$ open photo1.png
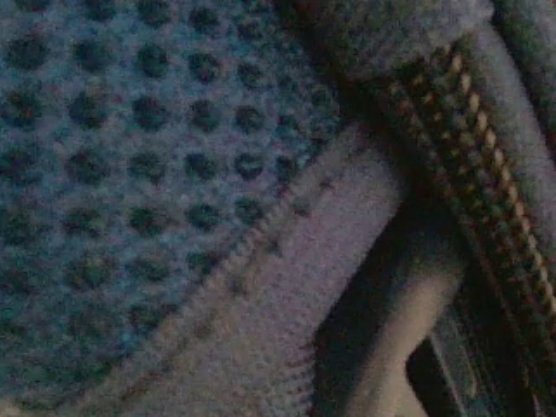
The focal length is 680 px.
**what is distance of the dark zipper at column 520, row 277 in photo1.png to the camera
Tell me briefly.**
About 6.7 cm from the camera.

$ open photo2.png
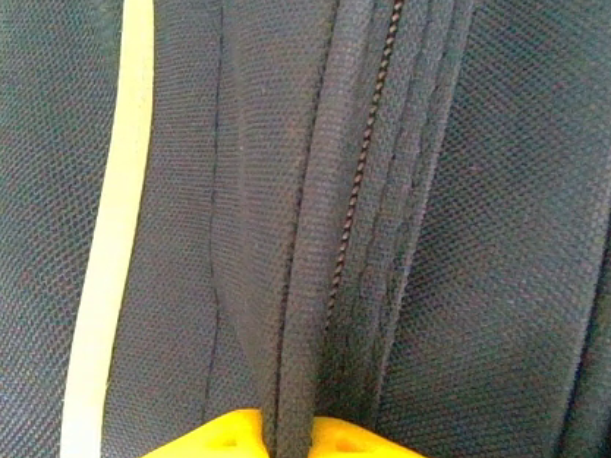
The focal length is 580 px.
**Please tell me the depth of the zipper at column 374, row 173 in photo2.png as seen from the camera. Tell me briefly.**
Depth: 7.5 cm.

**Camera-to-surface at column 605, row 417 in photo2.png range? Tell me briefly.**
Around 7.6 cm.

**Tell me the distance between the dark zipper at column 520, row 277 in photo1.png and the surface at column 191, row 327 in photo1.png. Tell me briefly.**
Around 3.4 cm.

